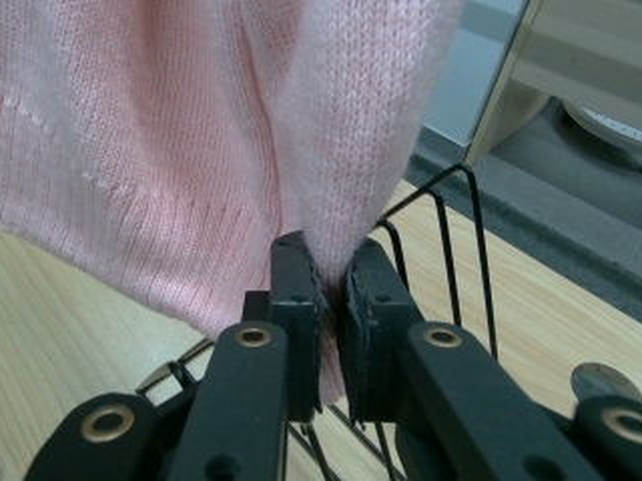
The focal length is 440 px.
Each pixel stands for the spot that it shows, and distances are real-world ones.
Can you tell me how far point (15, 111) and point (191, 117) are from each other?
0.159 ft

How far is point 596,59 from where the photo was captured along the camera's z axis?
44.37 inches

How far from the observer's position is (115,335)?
0.320m

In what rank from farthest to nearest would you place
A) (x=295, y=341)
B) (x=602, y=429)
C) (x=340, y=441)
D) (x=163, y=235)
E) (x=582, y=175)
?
(x=582, y=175) → (x=340, y=441) → (x=163, y=235) → (x=295, y=341) → (x=602, y=429)

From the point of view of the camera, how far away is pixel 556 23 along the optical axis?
1.144 m

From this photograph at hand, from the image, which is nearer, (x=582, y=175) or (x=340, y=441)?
(x=340, y=441)

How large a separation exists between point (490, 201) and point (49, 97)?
4.650 ft

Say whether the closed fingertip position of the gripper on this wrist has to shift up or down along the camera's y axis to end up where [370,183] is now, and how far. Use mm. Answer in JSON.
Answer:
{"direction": "up", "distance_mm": 18}

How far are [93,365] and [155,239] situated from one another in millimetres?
217

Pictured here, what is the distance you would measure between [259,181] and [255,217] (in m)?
0.013

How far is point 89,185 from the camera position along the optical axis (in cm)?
12.6

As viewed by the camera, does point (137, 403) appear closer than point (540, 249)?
Yes

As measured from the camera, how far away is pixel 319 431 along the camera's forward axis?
11.40 inches

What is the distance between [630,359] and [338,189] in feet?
1.215

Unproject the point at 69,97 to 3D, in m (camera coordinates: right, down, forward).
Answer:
(-0.065, -0.037, 0.107)

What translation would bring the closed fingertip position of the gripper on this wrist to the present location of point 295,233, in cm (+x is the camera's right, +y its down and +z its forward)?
(-0.6, -0.8, 0.2)

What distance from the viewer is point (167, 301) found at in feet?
0.493

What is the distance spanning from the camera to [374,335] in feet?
0.256

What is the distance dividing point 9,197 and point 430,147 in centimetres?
152.3

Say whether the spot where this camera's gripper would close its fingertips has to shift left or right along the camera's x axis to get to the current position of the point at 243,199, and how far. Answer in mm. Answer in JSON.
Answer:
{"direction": "left", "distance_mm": 24}

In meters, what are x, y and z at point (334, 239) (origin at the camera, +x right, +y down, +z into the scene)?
(0.003, 0.000, 0.093)

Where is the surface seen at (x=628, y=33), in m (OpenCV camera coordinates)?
(0.707, -0.480, 1.061)

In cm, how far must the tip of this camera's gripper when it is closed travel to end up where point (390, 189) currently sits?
3.2

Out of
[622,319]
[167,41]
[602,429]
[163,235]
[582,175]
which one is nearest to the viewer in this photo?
[602,429]

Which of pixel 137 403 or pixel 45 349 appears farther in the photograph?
pixel 45 349

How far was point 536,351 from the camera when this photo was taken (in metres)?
0.351

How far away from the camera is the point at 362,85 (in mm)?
78
